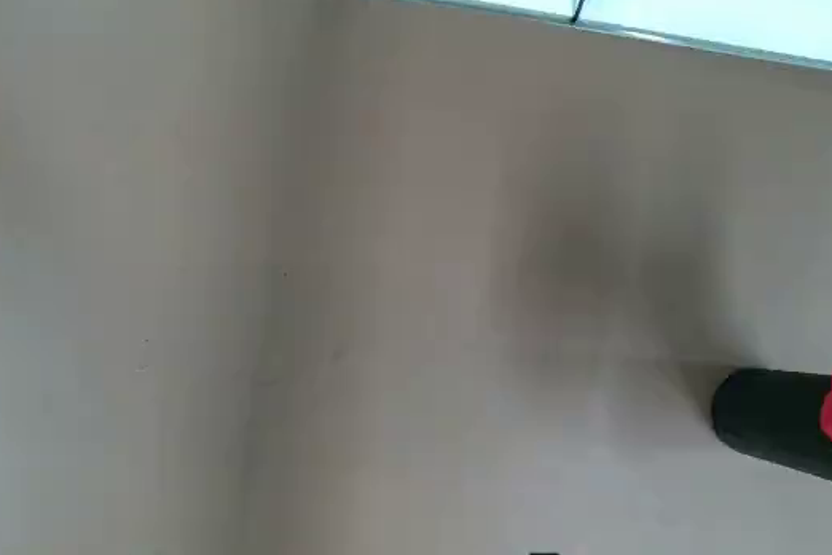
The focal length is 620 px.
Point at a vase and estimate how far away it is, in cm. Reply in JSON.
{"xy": [764, 410], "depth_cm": 58.2}
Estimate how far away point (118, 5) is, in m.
0.62
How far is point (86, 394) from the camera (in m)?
0.62
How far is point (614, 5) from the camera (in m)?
0.66
